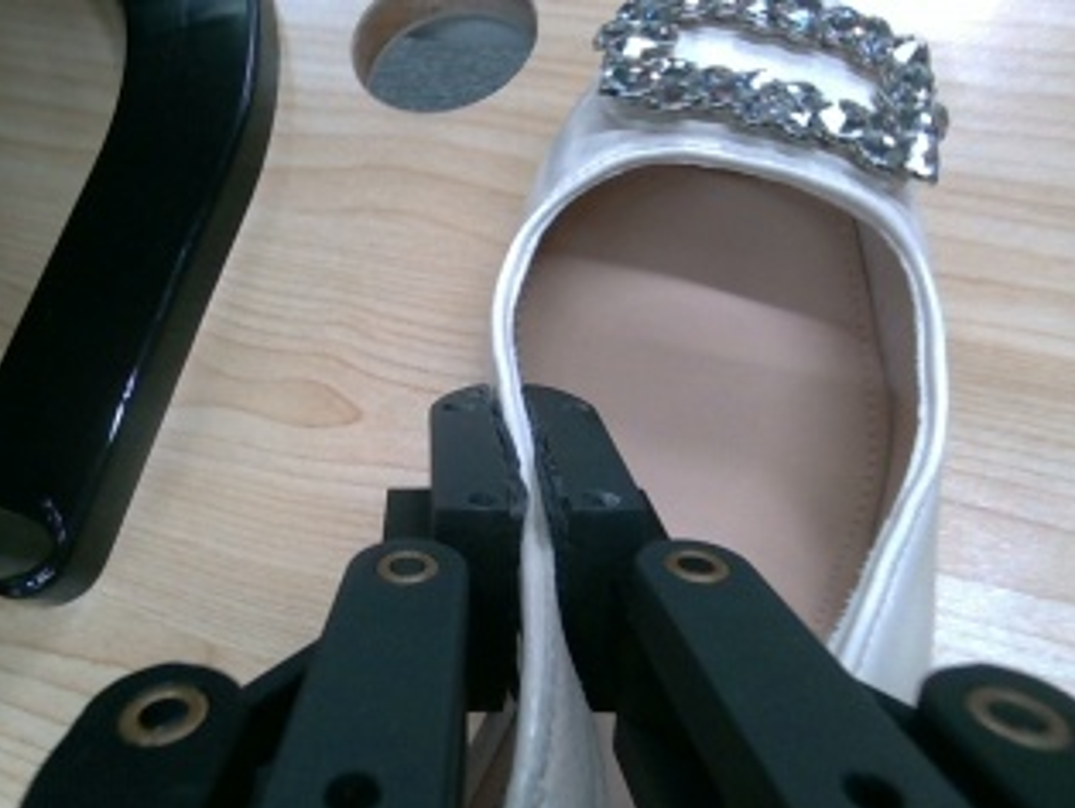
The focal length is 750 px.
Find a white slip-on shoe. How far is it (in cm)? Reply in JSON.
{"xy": [734, 344], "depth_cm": 15.2}
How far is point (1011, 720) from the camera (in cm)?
5.6
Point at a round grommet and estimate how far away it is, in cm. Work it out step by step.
Position in the image: (443, 49)
Opposite edges: (354, 56), (528, 56)
Size in pixels = 528 - 354 = 174 px
Real size ≈ 4.8 cm
Depth = focal length · real size / size in pixels = 750 · 4.8 / 174 = 20.7 cm
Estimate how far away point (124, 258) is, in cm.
17.7
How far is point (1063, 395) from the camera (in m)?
0.14
